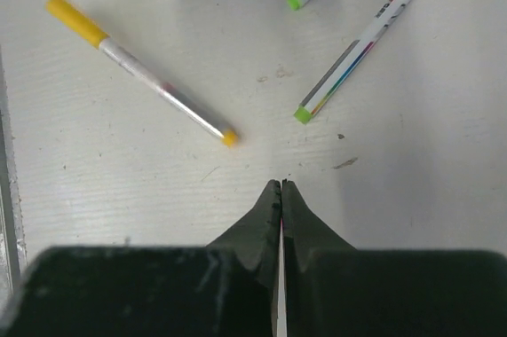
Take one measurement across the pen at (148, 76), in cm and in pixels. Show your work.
Physical size ≈ 14.9 cm
Endpoints: (49, 0), (235, 143)
Size in pixels = √((235 − 49)² + (143 − 0)²) = 235 px
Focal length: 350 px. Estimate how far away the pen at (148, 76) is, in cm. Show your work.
Depth = focal length × physical size / size in pixels = 350 × 14.9 / 235 = 22.2 cm
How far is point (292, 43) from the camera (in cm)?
21.3
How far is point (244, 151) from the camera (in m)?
0.218
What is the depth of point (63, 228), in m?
0.239
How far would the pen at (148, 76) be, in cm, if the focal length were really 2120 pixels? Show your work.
Depth = focal length × physical size / size in pixels = 2120 × 14.9 / 235 = 134.4 cm
